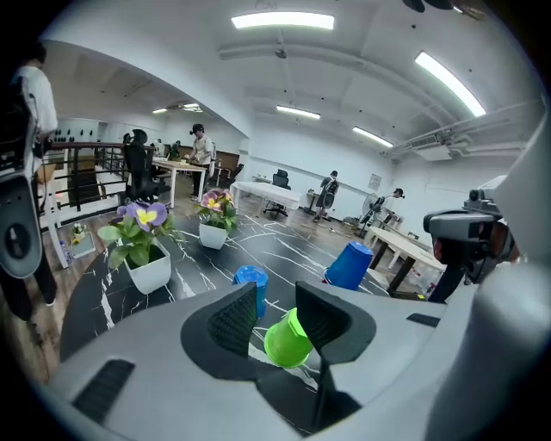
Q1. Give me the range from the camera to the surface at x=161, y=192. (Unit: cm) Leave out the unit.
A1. 145.5

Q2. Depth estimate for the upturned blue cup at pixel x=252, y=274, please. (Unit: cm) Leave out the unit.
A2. 18.1

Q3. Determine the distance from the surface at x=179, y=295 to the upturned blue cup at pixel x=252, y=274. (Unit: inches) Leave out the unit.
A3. 5.5

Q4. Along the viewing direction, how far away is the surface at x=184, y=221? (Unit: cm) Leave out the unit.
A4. 39.3

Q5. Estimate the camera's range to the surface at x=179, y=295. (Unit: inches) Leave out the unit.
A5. 6.9

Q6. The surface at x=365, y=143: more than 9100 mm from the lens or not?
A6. nope

